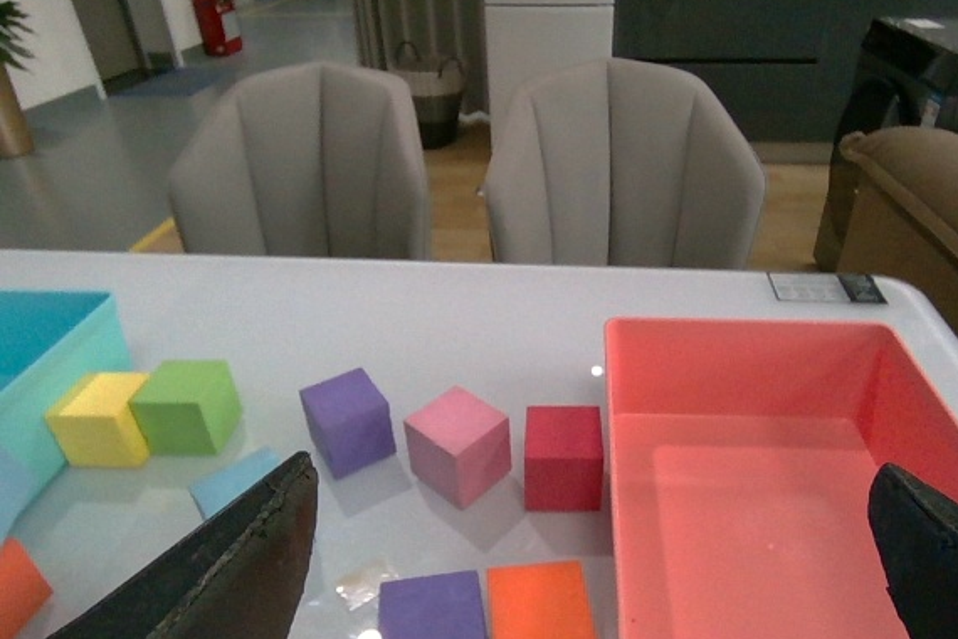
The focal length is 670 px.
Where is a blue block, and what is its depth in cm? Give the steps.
Location: (214, 491)
Endpoints: (197, 503), (269, 449)
Span in the image = √((269 − 197)² + (503 − 449)²) = 90 px
True span ≈ 6.1 cm
Depth = focal length × true span ÷ span in the image = 670 × 6.1 ÷ 90 = 45.4 cm
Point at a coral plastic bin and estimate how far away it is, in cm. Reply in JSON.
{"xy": [752, 429], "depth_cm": 61.0}
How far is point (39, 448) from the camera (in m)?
0.54
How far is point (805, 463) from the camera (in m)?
0.57
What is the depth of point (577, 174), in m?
1.13
